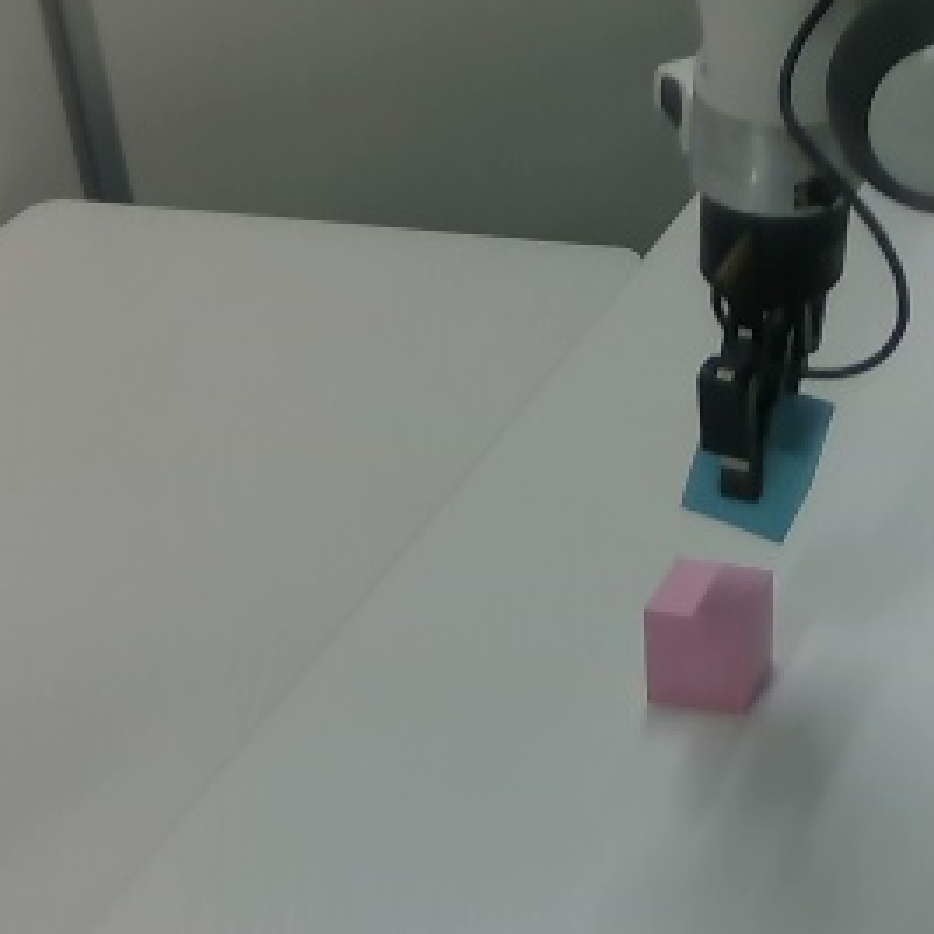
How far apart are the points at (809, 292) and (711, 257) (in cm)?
5.2
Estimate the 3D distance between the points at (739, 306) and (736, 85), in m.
0.12
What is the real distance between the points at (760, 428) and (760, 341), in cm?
5.5
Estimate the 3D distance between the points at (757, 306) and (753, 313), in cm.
0.5
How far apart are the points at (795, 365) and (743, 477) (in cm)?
7.2
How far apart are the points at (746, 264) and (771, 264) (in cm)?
1.2
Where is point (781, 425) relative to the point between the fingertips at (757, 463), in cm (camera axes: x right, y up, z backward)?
1.5, 2.3, -1.0
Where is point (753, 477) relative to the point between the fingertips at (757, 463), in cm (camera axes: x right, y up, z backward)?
-0.4, -1.2, 3.4
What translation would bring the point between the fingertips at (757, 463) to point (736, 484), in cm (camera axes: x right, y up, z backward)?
-1.4, -1.5, 3.3
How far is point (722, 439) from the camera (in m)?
1.11
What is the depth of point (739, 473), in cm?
114.3
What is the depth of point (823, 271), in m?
1.06
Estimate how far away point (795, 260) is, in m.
1.05
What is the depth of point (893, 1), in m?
0.89
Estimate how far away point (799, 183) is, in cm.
101.5
